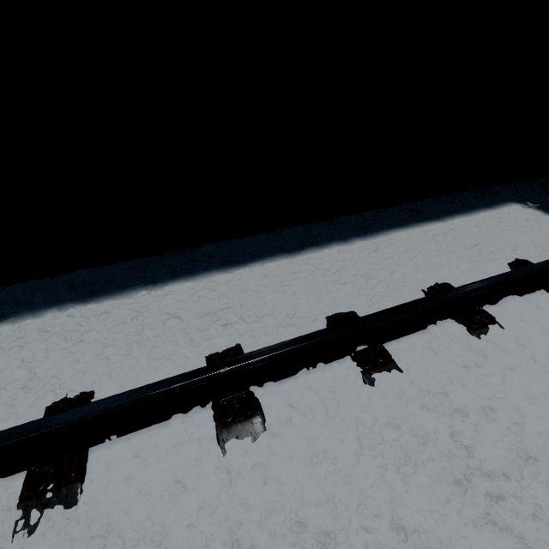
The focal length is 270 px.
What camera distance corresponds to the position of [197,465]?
1.26 metres

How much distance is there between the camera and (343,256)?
8.64 ft

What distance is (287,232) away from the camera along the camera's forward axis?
123 inches

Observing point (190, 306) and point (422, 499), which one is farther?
point (190, 306)

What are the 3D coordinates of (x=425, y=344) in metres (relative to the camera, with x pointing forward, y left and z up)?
(1.75, -0.96, -0.45)

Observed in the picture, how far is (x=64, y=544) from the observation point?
1.08 meters

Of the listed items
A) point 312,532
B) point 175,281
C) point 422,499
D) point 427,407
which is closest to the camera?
point 312,532

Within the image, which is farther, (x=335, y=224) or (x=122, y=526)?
(x=335, y=224)

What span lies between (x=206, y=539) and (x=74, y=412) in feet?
2.64

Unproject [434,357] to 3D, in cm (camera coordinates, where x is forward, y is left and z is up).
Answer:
(167, -97, -50)

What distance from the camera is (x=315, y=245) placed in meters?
2.89

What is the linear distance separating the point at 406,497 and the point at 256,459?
2.19 ft

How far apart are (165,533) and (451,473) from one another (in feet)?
4.10

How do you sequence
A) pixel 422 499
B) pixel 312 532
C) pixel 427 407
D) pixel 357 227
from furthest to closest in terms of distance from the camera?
pixel 357 227, pixel 427 407, pixel 422 499, pixel 312 532

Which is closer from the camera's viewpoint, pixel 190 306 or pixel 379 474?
pixel 379 474

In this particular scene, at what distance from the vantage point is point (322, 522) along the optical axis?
43.9 inches

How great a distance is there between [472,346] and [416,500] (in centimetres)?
99

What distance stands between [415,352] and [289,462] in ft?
3.25

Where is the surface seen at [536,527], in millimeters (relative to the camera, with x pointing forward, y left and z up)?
(1082, -1033, -996)

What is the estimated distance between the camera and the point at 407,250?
2.63 meters

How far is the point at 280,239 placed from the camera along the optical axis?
9.87 feet

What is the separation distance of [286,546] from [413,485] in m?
0.60

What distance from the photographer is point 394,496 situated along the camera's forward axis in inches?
46.3
